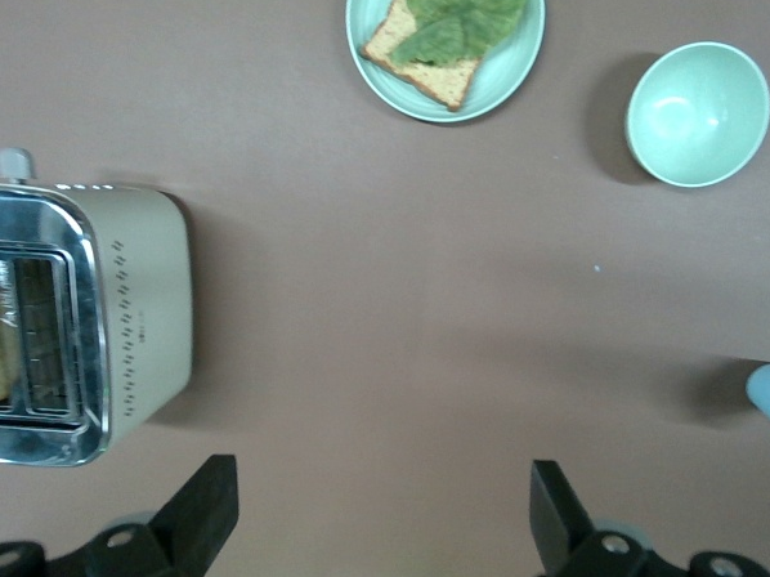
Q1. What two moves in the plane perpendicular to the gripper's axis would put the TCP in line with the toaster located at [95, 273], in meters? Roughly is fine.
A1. 0.26 meters left and 0.06 meters up

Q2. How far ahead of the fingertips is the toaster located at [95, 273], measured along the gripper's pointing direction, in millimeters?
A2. approx. 256 millimeters

